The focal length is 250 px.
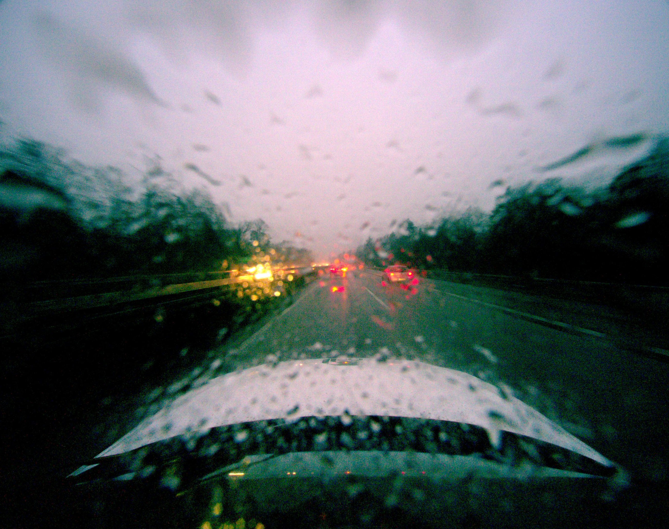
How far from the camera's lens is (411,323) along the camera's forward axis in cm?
642

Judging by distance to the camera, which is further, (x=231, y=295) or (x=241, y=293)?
(x=241, y=293)

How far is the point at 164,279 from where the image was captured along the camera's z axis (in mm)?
5589

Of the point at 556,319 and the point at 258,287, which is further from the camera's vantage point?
the point at 258,287

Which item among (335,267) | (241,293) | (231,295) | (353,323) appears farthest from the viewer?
(335,267)

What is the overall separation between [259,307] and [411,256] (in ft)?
35.7

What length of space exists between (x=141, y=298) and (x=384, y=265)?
13.1 m

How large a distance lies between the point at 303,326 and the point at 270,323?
1074mm

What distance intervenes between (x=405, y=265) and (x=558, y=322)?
33.0 ft

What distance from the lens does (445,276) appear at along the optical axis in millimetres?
23639

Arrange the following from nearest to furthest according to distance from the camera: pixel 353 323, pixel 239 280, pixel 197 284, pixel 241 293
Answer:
pixel 353 323, pixel 197 284, pixel 241 293, pixel 239 280

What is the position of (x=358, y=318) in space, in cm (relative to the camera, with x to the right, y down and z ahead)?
(53, 152, 702)

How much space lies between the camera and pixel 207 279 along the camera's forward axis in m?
7.71

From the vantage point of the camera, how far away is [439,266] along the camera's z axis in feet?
78.1

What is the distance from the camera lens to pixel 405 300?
52.8ft

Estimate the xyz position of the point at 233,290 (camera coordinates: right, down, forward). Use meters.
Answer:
(-3.69, 0.94, 8.72)

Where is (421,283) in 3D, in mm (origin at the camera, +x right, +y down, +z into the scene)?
(5195, 1264, 15832)

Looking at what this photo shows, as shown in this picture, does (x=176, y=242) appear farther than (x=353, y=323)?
Yes

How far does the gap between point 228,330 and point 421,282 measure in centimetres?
1265

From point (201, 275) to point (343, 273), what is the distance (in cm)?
1936

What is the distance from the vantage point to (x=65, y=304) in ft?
12.2

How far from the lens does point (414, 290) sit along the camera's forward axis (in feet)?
52.5

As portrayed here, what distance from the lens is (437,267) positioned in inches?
939
